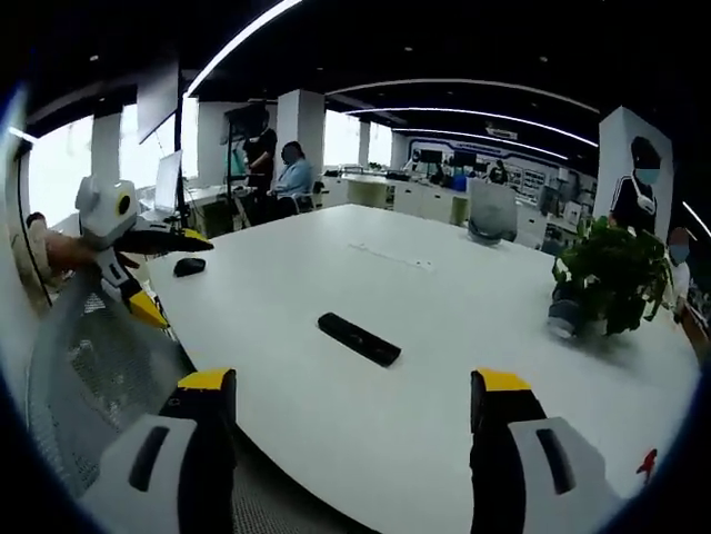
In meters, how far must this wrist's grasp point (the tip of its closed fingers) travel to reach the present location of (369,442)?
0.173

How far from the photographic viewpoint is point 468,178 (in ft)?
9.305

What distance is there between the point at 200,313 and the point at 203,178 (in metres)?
4.738

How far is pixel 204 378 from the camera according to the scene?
86mm

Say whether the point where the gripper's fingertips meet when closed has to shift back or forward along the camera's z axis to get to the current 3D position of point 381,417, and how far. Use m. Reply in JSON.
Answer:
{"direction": "forward", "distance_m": 0.121}

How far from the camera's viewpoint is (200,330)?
1.182ft

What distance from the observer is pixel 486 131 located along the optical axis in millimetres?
4452

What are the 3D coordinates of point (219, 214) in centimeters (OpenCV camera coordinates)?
(-149.0, -59.4, 225.1)

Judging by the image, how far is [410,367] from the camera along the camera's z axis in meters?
0.326

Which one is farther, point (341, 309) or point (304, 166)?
point (304, 166)

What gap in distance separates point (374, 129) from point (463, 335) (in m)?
6.113

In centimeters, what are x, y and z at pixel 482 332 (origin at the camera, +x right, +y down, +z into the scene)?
(25.2, 12.6, 39.5)

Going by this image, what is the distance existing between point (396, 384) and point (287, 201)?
7.438 feet

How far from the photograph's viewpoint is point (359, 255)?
708mm

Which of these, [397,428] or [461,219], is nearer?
[397,428]

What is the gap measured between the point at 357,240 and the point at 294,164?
1.953 m

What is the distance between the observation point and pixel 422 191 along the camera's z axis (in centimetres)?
270.7

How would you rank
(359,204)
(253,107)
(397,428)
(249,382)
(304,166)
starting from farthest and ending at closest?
1. (359,204)
2. (304,166)
3. (253,107)
4. (249,382)
5. (397,428)

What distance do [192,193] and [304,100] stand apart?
286.2 centimetres

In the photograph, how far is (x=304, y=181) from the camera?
2.338 m

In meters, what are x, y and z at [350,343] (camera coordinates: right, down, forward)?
(-0.005, 0.122, 0.365)

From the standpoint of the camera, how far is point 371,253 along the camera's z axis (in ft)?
2.385

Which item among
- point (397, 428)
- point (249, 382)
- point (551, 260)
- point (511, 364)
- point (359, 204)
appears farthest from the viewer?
point (359, 204)

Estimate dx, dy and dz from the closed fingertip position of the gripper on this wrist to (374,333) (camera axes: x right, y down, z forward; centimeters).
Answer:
(2.6, 5.9, 27.1)

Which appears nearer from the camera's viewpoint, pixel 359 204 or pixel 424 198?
pixel 424 198

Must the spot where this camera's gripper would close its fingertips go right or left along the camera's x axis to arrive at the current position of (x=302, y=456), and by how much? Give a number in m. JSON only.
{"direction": "left", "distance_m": 0.068}

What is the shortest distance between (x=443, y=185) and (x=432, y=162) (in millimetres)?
2095
